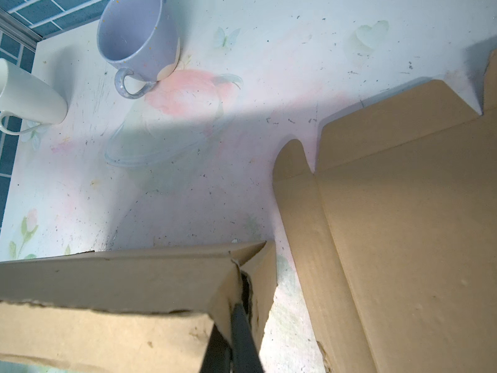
If you had to point to where the lilac cup at (137,33) is, would you point left or right of centre?
Answer: Left.
If this photo were printed on thin paper and viewed from the printed side, on which side would the lilac cup at (137,33) be: left or right?
Answer: Left.
Is the strip of image to the left of the paper box at (402,219) narrower than the strip to its right?
Answer: No.
